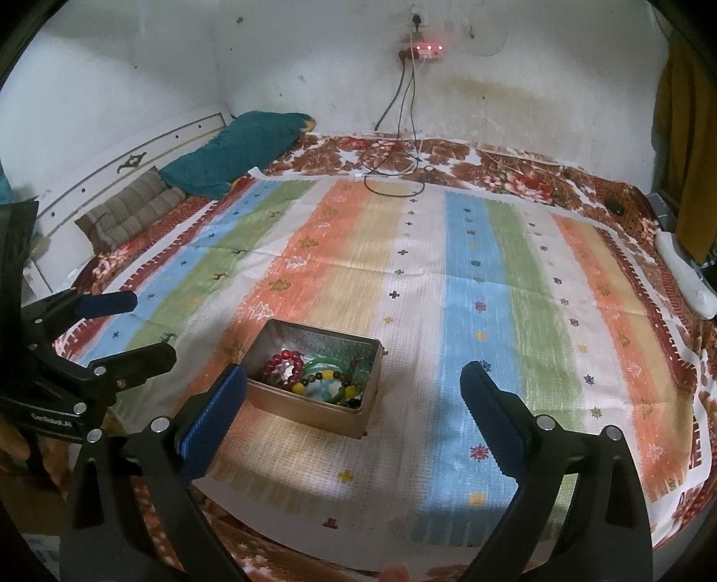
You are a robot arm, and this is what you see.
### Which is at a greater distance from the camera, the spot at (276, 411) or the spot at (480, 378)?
the spot at (276, 411)

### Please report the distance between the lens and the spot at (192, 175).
30.7 inches

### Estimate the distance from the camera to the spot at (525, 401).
11.0 inches

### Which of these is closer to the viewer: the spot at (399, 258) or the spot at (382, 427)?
the spot at (382, 427)

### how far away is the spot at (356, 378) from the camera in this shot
12.4 inches

